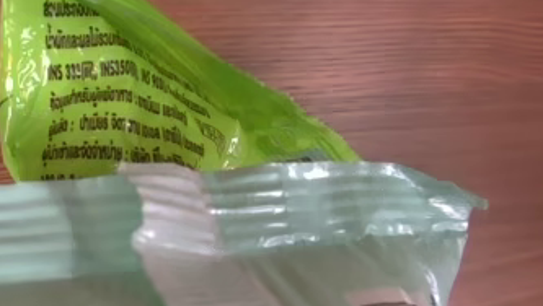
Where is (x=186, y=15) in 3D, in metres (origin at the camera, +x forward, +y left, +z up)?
(0.241, 0.039, 0.062)

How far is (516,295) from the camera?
15.70 inches

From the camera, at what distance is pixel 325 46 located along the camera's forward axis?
28.0 centimetres

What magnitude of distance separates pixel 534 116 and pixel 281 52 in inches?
7.32

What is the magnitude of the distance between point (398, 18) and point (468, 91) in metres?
0.069

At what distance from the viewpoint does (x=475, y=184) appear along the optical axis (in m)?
0.354

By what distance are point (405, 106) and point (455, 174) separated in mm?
62

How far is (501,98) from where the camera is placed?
347 mm

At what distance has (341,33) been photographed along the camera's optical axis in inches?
11.15

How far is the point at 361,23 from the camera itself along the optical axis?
0.287m

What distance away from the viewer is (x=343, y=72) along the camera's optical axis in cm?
28.8

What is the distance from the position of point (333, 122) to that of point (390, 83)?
0.130 feet

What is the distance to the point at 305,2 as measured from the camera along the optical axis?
270 millimetres

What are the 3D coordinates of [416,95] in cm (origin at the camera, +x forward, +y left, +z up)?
(31.5, -7.8, 3.1)

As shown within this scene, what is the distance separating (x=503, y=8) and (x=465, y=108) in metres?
0.057

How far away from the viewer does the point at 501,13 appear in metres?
0.332

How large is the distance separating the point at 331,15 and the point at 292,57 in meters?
0.029

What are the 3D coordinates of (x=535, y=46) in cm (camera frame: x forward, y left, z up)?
(35.1, -15.3, 6.2)
